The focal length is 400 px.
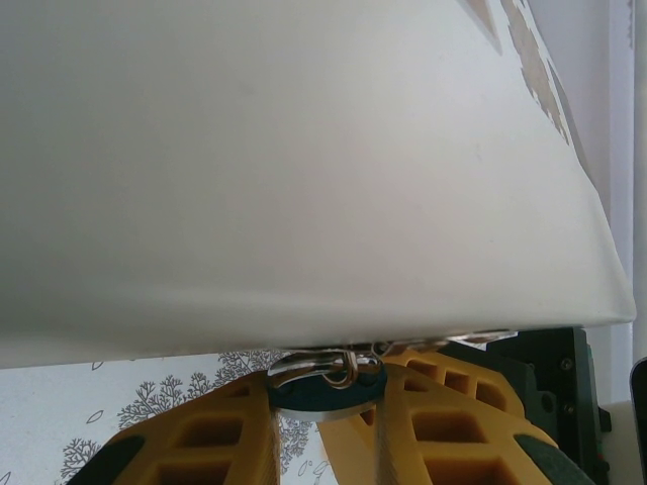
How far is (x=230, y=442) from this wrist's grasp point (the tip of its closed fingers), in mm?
29

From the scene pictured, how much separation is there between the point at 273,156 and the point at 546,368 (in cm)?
14.1

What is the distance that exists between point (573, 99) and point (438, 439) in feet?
2.175

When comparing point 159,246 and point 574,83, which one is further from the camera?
point 574,83

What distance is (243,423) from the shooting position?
2.69 inches

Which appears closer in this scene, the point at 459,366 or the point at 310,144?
the point at 310,144

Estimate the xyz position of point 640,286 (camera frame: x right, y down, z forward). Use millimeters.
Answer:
(469, 64, 575)

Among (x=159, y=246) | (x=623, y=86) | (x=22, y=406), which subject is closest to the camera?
(x=159, y=246)

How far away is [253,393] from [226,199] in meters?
0.041

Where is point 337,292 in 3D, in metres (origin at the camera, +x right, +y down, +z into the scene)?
(0.003, 0.009, 0.071)

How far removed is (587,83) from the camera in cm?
56.5

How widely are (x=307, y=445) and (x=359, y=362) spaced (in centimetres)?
16.8

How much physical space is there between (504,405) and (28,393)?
150mm

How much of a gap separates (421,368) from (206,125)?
104mm

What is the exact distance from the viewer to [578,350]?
147 mm

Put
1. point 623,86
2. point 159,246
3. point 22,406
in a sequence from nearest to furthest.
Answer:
1. point 159,246
2. point 22,406
3. point 623,86

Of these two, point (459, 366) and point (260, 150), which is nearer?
point (260, 150)

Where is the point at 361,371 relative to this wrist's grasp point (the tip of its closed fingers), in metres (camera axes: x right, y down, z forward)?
(0.007, -0.007, -0.007)

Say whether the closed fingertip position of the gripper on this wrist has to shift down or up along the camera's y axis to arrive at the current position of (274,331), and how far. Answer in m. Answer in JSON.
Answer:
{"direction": "up", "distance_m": 0.020}

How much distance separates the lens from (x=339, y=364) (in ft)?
0.274

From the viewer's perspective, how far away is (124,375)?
14.6cm

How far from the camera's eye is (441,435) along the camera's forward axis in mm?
73

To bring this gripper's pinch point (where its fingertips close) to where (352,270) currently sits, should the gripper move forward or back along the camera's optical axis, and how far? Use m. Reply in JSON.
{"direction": "back", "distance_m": 0.021}

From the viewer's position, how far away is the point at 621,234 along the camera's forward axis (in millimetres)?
574

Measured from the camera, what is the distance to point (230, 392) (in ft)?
0.262

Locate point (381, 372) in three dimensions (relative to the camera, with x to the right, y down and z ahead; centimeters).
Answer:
(1.3, 2.7, 8.3)

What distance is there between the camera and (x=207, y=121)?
0.201ft
